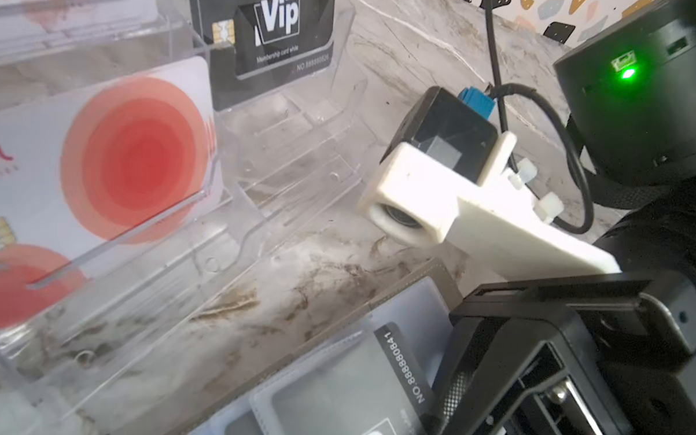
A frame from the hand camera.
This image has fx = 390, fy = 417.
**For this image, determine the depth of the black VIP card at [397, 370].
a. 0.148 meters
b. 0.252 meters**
a. 0.148 meters

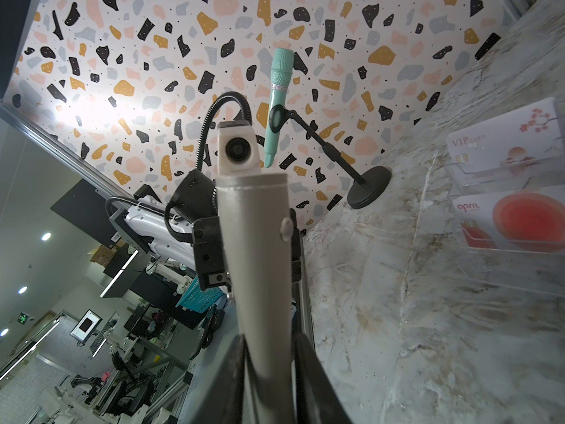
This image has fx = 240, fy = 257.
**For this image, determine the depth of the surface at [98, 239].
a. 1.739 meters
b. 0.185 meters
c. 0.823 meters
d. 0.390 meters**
c. 0.823 meters

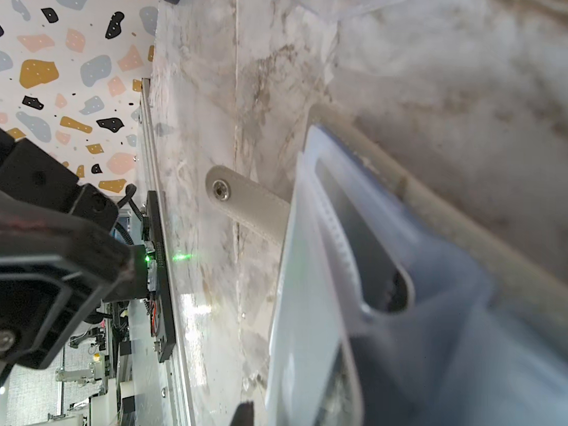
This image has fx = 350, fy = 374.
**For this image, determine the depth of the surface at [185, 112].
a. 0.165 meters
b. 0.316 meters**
b. 0.316 meters

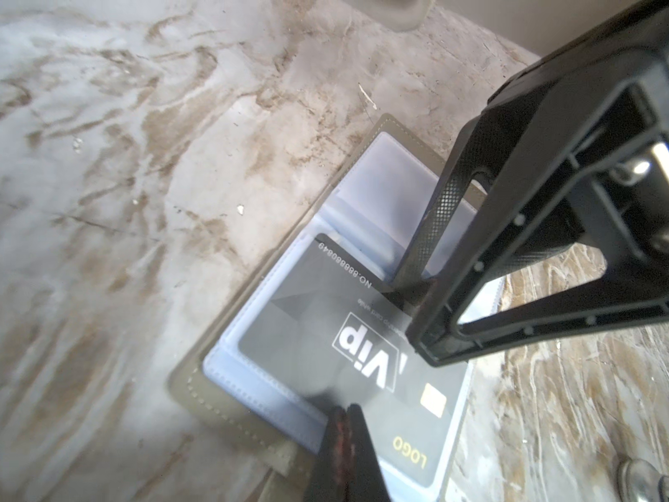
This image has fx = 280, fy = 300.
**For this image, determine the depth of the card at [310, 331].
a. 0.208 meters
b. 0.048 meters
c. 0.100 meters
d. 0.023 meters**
c. 0.100 meters

